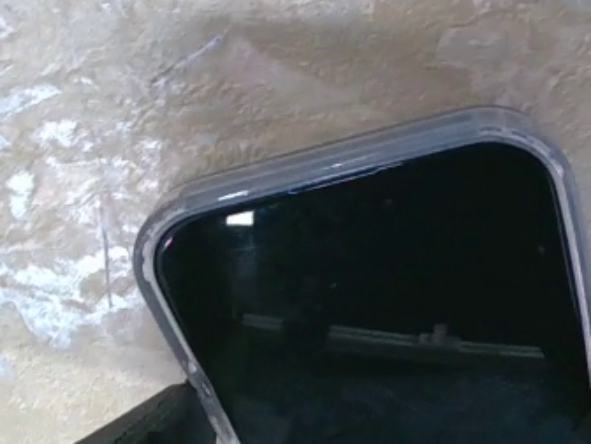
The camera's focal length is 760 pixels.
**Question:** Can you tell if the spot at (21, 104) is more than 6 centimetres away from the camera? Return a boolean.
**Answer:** true

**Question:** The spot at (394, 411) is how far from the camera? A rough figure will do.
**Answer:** 15 centimetres

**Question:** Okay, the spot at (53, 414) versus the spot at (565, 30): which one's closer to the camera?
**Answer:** the spot at (565, 30)

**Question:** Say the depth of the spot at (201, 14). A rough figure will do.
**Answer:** 13 centimetres

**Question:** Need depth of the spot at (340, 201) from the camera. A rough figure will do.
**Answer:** 13 centimetres

